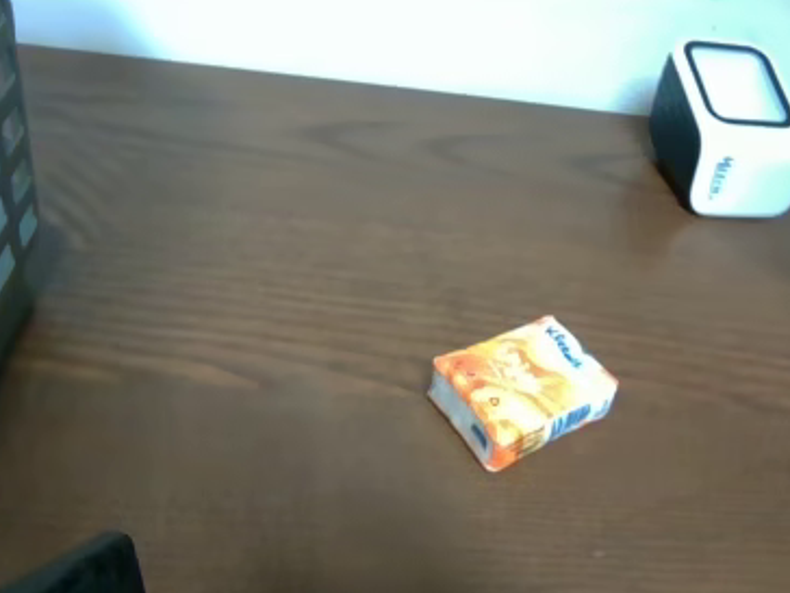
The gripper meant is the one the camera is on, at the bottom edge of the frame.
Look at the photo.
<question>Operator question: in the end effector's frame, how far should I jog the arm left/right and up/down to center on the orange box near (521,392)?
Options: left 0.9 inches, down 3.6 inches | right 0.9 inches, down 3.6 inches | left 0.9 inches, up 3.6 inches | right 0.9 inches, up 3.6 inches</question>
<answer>right 0.9 inches, down 3.6 inches</answer>
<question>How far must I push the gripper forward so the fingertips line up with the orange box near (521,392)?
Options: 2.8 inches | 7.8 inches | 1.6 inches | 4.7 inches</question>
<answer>7.8 inches</answer>
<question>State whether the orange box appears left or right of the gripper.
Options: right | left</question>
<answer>right</answer>
